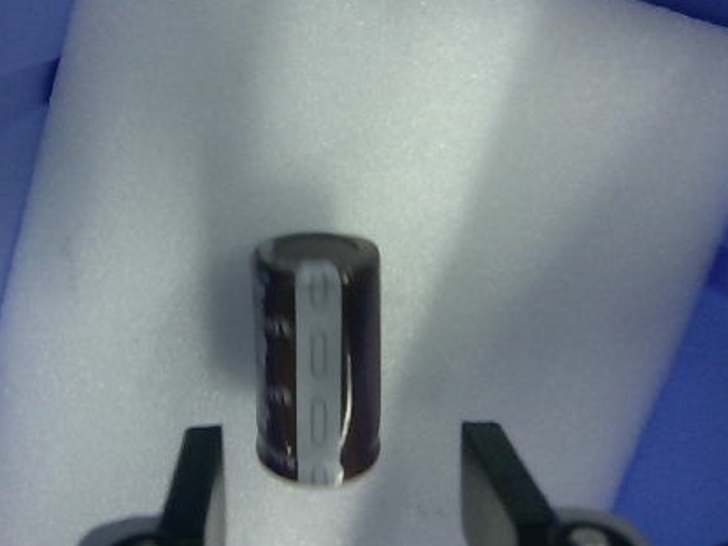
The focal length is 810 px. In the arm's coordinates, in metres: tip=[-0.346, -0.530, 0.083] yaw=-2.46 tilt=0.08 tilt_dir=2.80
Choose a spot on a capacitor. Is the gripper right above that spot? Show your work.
Capacitor: pixel (314, 280)
Going straight down, the gripper lands at: (326, 394)
Error right in the image ≈ -0.003 m
Error up in the image ≈ 0.028 m
Image right, in the arm's axes = (cos(yaw), sin(yaw)) = (cos(-2.46), sin(-2.46)) = (-0.777, -0.630)
Image up, in the arm's axes = (-sin(yaw), cos(yaw)) = (0.630, -0.777)
Move = error right × image right + error up × image up = -0.003 × (-0.777, -0.630) + 0.028 × (0.630, -0.777) = (0.020, -0.020) m
Target = tip + move = (-0.346, -0.530) + (0.020, -0.020) = (-0.326, -0.550) m
Length of the move = √(0.020² + (-0.020)²) = 0.028 m
Lined up (within 0.02 m)? 0.028 ≥ 0.02, so no
